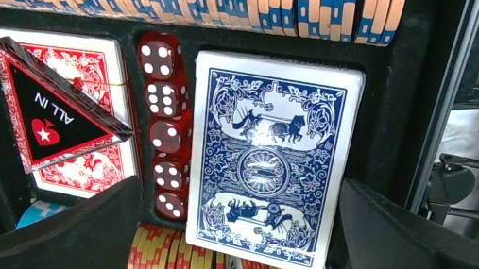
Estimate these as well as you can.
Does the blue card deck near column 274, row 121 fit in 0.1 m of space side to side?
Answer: Yes.
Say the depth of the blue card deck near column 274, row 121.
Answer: Close to 6 in.
